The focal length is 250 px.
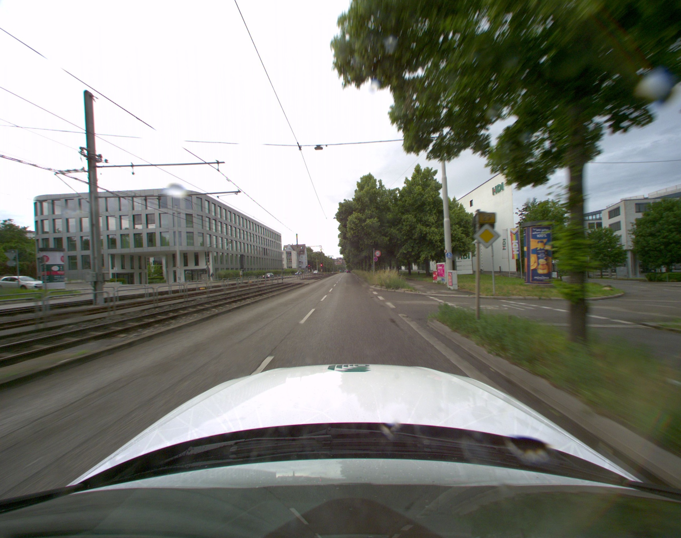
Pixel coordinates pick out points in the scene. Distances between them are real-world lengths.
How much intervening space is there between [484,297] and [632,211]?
75651 millimetres

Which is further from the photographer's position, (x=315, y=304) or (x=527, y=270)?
(x=527, y=270)

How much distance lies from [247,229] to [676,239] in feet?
266

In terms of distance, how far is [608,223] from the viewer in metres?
68.9

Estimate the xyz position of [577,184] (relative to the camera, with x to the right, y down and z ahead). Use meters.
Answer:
(3.50, -1.24, 3.83)

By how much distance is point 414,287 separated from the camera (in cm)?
1878

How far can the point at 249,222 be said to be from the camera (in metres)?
76.2

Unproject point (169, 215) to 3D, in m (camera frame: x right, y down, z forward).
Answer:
(-32.89, -9.64, 47.75)

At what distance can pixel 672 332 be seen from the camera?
5662 millimetres

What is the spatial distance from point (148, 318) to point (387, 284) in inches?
569

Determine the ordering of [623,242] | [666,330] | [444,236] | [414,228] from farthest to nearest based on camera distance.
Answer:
[623,242] > [414,228] > [444,236] > [666,330]

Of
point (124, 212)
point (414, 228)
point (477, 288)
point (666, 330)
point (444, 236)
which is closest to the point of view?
point (666, 330)

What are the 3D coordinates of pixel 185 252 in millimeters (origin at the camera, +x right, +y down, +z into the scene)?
(-33218, -3065, 53143)

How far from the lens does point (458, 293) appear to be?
14759mm

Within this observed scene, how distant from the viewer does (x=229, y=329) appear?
22.6 feet

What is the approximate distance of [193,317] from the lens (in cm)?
920

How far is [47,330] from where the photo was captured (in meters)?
7.65

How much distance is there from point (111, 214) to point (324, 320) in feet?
196

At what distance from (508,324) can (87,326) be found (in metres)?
12.4

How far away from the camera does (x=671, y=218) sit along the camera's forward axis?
30.7m

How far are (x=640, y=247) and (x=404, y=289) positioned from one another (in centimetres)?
3854

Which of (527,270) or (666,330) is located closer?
(666,330)
